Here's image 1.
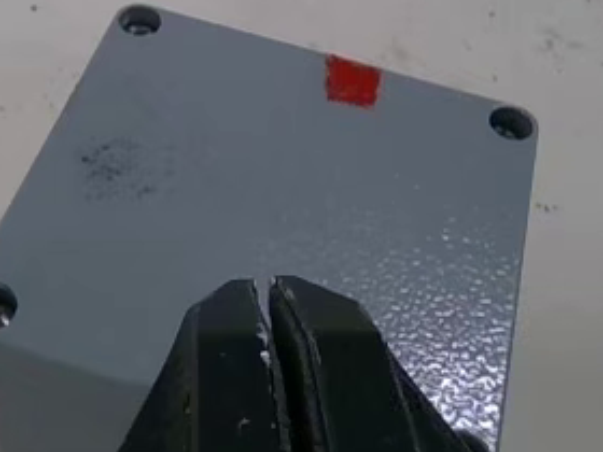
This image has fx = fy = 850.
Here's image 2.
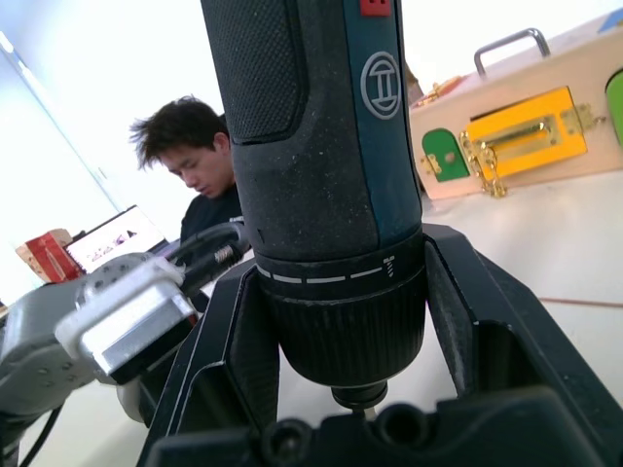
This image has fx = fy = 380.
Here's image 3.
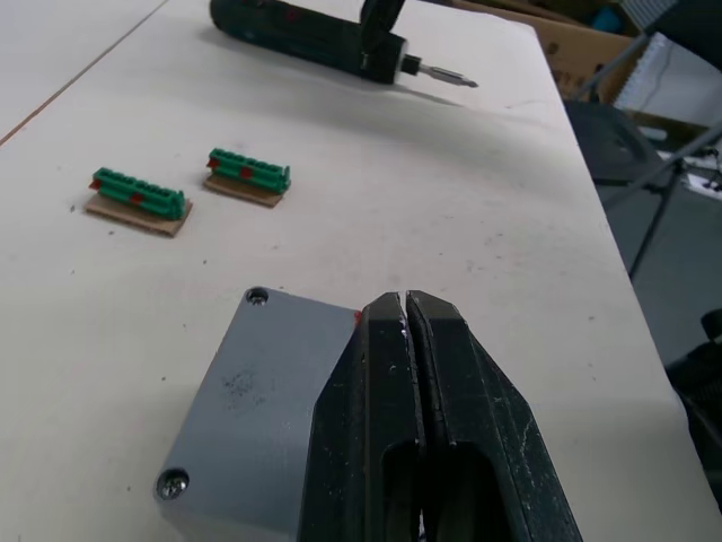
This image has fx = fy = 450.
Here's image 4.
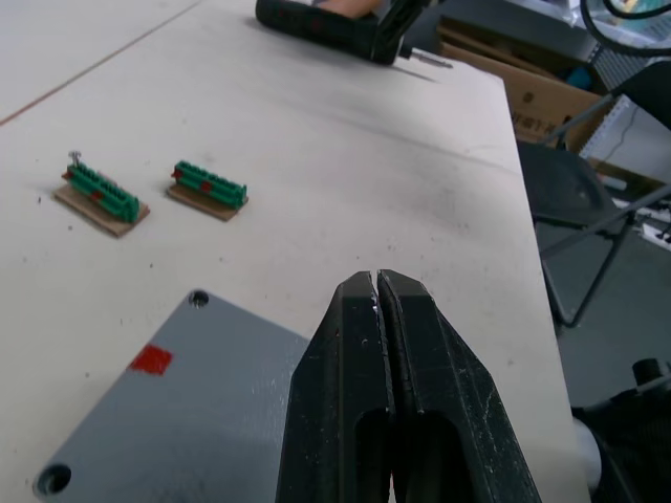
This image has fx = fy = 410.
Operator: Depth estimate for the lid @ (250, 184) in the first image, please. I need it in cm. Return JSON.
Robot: {"answer_cm": 13}
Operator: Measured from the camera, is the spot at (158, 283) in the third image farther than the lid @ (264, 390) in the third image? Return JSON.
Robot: {"answer": true}
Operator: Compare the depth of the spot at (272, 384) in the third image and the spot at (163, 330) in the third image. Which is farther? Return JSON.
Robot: {"answer": "spot at (163, 330) in the third image"}
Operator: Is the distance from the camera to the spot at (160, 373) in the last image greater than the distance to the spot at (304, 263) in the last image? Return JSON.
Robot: {"answer": false}
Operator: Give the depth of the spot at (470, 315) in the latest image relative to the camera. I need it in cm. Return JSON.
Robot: {"answer_cm": 26}
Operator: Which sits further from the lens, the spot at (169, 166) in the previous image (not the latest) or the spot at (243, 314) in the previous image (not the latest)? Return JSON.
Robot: {"answer": "spot at (169, 166) in the previous image (not the latest)"}
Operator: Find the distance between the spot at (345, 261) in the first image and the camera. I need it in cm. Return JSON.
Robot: {"answer_cm": 13}
